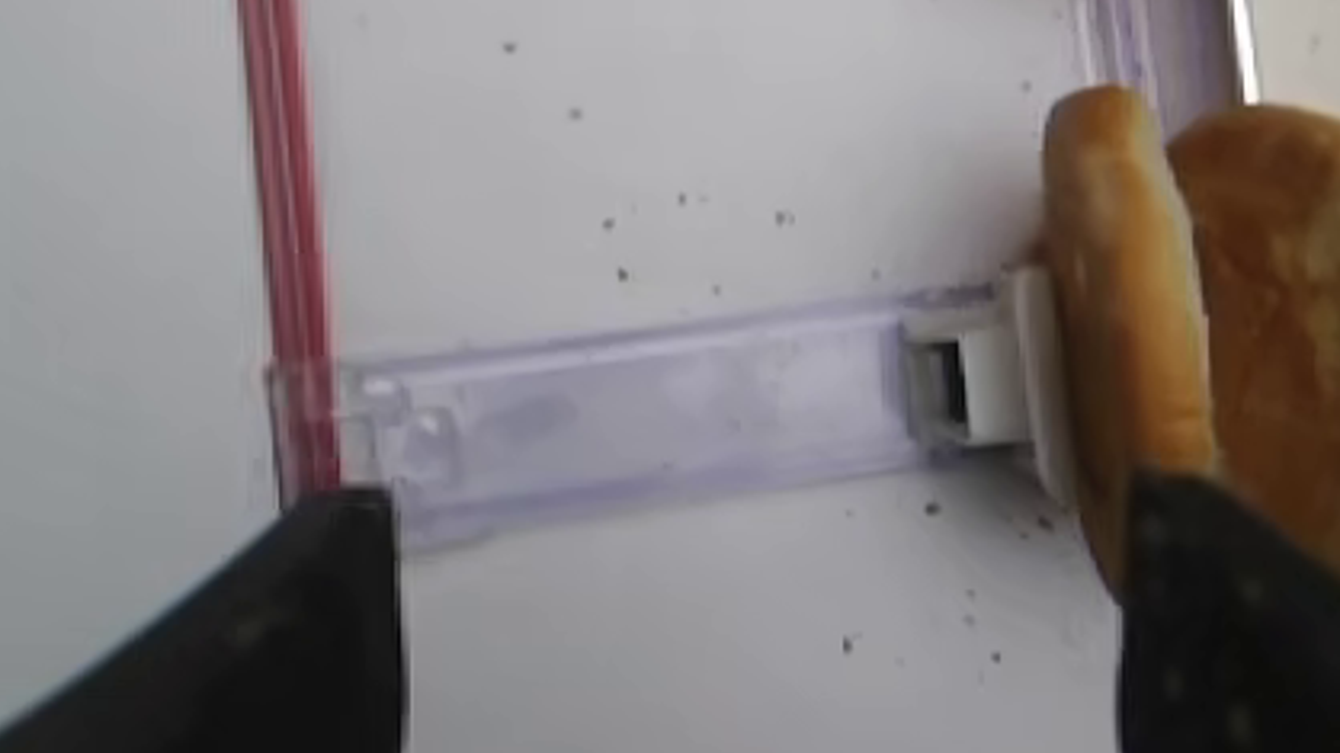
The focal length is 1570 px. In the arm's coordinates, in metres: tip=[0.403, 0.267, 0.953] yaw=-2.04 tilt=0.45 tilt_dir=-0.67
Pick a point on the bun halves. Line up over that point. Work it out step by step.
Bun halves: at (1296, 357)
Going straight down, the gripper lands at: (657, 440)
Offset right in the image ≈ 0.100 m
Offset up in the image ≈ 0.016 m
Image right, in the arm's axes = (cos(yaw), sin(yaw)) = (cos(-2.04), sin(-2.04)) = (-0.452, -0.892)
Image up, in the arm's axes = (-sin(yaw), cos(yaw)) = (0.892, -0.452)
Move = offset right * image right + offset up * image up = 0.100 * (-0.452, -0.892) + 0.016 * (0.892, -0.452) = (-0.031, -0.096) m
Target = tip + move = (0.403, 0.267) + (-0.031, -0.096) = (0.372, 0.171) m
Distance to move = sqrt((-0.031)^2 + (-0.096)^2) = 0.101 m
Lined up to begin with (within 0.02 m)? 0.101 >= 0.02, so no
